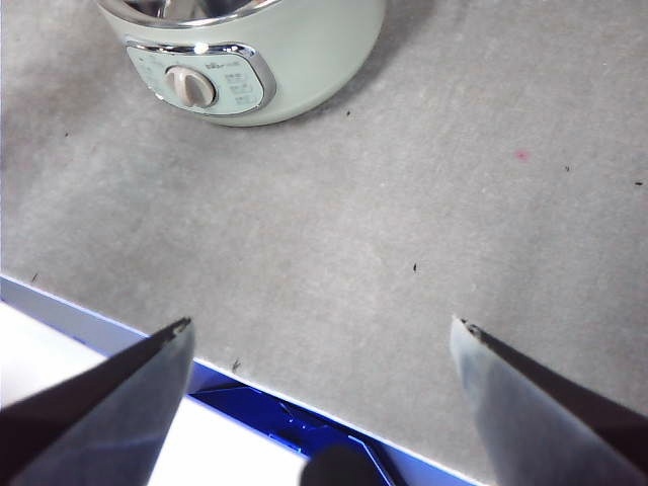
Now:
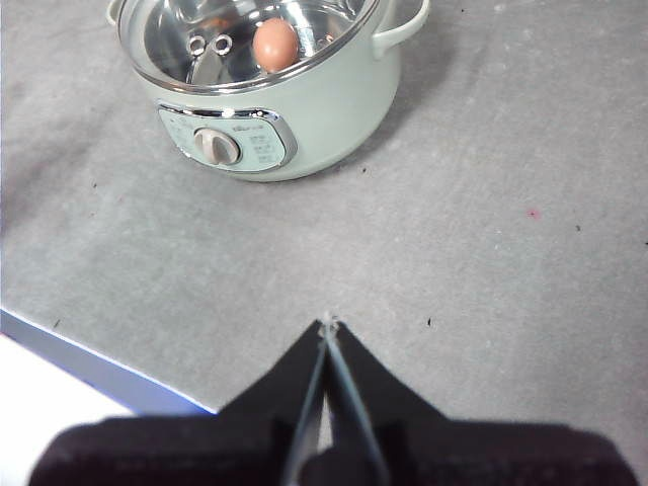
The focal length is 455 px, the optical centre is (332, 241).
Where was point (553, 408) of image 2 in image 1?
[537, 348]
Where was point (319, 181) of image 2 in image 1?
[301, 126]
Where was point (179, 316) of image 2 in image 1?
[160, 267]
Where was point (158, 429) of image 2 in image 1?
on the gripper
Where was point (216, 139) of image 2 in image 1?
[188, 78]
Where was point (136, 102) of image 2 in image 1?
[105, 44]
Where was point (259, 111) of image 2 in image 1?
[234, 46]
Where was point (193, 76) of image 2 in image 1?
[165, 12]
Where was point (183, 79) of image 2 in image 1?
[153, 14]
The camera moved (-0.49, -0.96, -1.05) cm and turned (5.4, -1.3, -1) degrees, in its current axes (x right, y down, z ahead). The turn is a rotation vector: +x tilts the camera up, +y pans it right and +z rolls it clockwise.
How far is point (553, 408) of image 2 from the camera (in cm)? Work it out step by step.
Same point in image 1: (537, 348)
Lens distortion: small
Corrected for the turn = (537, 348) rotated by (-5.4, 1.3, 1) degrees = (553, 400)
Parallax in y = 400 - 408 = -8 px, too small to triangulate
Depth: about 32.5 cm
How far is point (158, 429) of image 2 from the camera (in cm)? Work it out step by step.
Same point in image 1: it moves with the camera, so can't triangulate
Depth: about 5.5 cm
